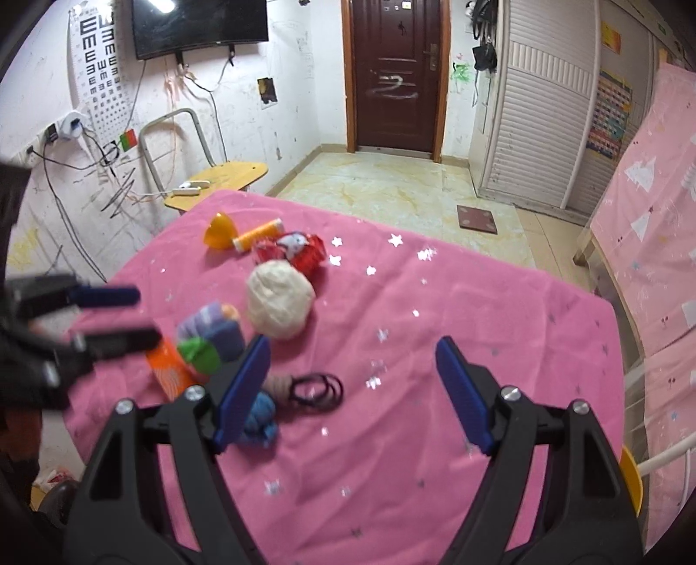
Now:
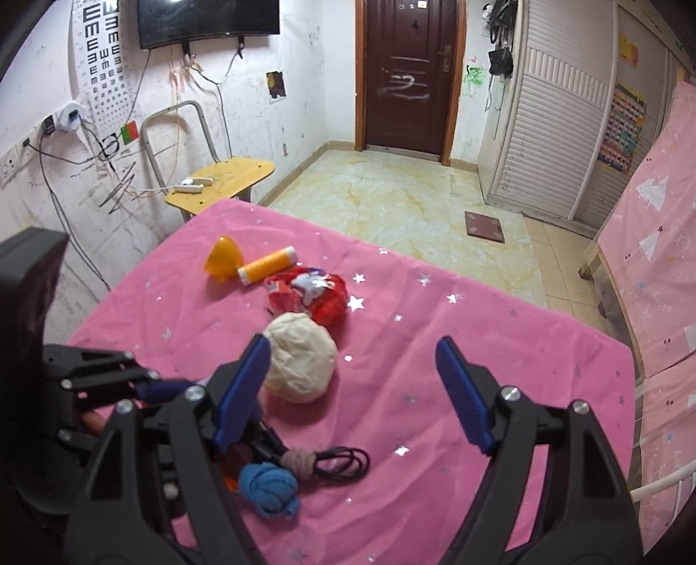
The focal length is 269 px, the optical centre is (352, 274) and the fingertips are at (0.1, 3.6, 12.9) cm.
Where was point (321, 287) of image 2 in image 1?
[302, 244]
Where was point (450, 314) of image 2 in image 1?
[420, 268]
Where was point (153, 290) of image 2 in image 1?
[158, 264]
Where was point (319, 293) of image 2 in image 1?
[300, 249]
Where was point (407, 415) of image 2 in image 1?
[379, 350]
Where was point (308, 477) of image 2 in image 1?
[285, 402]
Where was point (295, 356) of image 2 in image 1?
[276, 293]
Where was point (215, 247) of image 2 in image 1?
[213, 222]
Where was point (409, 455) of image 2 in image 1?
[381, 387]
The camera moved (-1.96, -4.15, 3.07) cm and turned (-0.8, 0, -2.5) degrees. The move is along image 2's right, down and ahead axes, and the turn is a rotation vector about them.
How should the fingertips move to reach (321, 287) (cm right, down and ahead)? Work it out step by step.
Same point in image 1: (302, 244)
Lens distortion: small
Corrected for the turn = (302, 244) rotated by (0.8, 0, 2.5) degrees = (303, 238)
Disparity in y = 238 - 287 = -49 px
Pixels from centre = 238 - 274 = -36 px
Depth = (focal length × move down - pixels from centre × move ahead) / disparity = (269 × (-4.15) - (-36) × 3.07) / (-49) = (-1116.35 - (-110.52)) / (-49) = -1005.83 / (-49) = 20.5 cm
Right of the camera = (x - centre x) × depth / focal length = (321 - 352) × 20.5 / 269 = -2.4 cm
Down from the camera = (y - centre y) × depth / focal length = (287 - 274) × 20.5 / 269 = 1.0 cm
Offset = (right, down, depth) - fingertips = (-2.4, 1.0, 20.5) - (0.1, 3.6, 12.9) = (-2.5, -2.6, 7.6) cm
Would closing now pinch that exact spot? no
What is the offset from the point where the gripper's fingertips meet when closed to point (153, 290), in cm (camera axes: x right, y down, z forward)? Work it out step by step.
Same point in image 1: (158, 264)
Lens distortion: too large to triangulate
Depth by eye ≈ 22.8 cm
Right of the camera ≈ -21.3 cm
Down from the camera ≈ 1.7 cm
Offset = (right, down, depth) - fingertips = (-21.3, 1.7, 22.8) - (0.1, 3.6, 12.9) = (-21.4, -1.9, 9.9) cm
Would closing now pinch that exact spot? no
